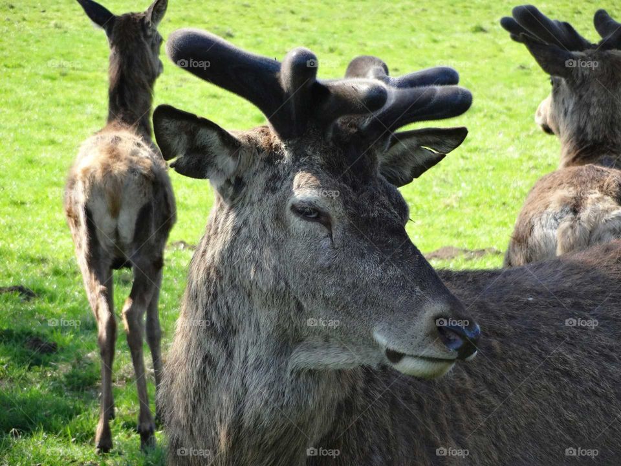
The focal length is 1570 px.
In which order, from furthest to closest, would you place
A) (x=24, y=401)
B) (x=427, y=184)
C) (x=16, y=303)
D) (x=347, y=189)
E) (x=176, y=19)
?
(x=176, y=19) → (x=427, y=184) → (x=16, y=303) → (x=24, y=401) → (x=347, y=189)

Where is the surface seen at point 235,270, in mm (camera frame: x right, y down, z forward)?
(-363, 181, 7609)

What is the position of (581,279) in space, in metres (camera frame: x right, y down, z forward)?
(1.67, 0.29, 9.65)

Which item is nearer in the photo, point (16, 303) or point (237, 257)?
point (237, 257)

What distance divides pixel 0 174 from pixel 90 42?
17483 mm

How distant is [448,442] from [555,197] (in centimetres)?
620

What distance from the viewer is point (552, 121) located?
57.7 ft

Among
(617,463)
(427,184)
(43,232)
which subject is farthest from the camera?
(427,184)

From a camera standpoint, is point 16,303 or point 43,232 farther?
point 43,232

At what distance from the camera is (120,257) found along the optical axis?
13.5 m

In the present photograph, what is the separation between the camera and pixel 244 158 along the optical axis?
7.70 meters

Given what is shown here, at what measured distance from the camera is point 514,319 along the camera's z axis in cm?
905

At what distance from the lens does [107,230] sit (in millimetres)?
13180

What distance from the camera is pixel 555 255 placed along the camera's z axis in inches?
525

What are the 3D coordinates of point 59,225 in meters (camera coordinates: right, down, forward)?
(-3.63, -0.11, 22.73)

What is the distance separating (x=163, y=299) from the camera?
57.6ft

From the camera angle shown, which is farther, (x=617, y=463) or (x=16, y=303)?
(x=16, y=303)

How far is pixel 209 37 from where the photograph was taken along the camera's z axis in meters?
7.54

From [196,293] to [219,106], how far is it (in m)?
28.7

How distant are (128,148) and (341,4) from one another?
42.3 m

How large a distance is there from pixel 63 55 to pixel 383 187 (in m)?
35.5

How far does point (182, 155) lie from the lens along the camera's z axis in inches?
296

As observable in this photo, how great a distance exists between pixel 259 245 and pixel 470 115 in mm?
30989
